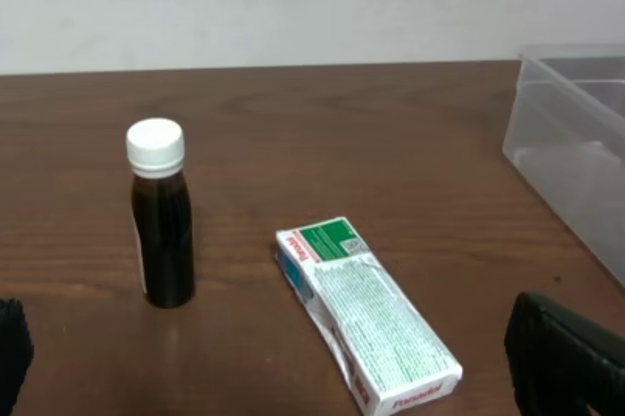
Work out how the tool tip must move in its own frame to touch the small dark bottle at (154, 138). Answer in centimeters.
5.2 cm left / 4.0 cm down / 16.2 cm forward
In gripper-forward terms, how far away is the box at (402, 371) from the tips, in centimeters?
9.7 cm
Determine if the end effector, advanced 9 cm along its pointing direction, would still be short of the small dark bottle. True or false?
true
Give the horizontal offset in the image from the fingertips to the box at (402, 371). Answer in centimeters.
7.1 cm right
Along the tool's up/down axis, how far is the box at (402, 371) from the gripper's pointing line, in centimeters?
13.3 cm down
